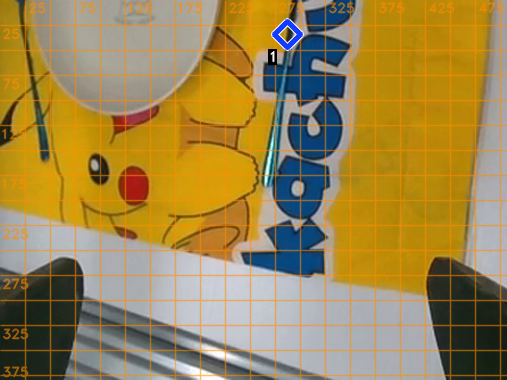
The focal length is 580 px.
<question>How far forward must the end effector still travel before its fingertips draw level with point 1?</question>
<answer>28.7 cm</answer>
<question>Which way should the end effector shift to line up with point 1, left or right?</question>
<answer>Right</answer>
